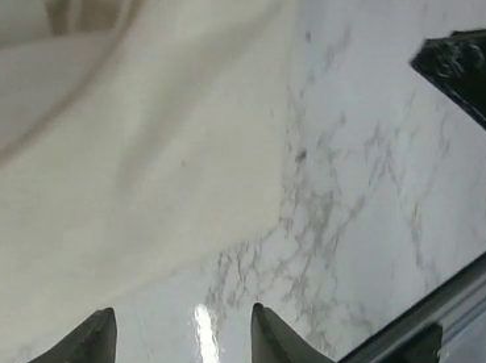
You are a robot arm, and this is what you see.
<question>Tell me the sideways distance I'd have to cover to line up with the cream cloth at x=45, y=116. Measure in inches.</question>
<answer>Approximately 2.4 in to the left.</answer>
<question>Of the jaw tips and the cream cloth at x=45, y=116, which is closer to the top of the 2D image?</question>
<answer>The cream cloth at x=45, y=116 is nearer the top of the 2D image than the jaw tips.</answer>
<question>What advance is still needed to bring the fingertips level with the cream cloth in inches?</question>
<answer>Roughly 4.6 in ahead of the tips.</answer>
